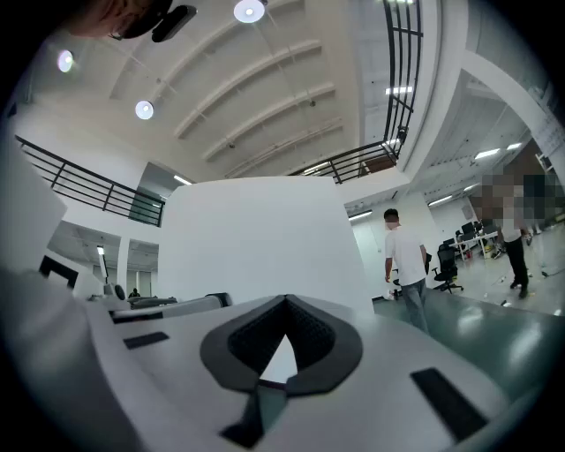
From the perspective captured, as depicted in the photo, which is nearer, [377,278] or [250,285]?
[250,285]

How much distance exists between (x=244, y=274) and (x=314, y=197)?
3.522ft

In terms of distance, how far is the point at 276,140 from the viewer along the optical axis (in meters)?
4.70

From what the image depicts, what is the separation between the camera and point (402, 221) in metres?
2.96

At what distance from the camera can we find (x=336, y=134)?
4562 millimetres

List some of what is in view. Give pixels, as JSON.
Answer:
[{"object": "person", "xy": [406, 260]}]

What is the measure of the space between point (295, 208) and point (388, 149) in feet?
10.79

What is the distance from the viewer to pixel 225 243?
156.1 centimetres

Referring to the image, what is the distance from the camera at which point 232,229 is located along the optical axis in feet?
5.15

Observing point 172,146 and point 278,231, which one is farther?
point 172,146

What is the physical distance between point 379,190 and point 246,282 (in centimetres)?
281.2

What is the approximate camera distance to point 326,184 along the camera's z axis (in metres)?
1.25

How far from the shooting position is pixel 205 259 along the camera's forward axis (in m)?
1.64

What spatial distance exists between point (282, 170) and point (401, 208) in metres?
5.07

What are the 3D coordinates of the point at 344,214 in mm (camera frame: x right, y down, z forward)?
(509, -129, 1108)

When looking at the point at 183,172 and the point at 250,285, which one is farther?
the point at 183,172

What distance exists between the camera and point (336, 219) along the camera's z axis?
112.0cm

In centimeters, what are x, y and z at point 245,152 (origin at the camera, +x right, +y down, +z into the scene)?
(-168.5, -316.9, 494.0)
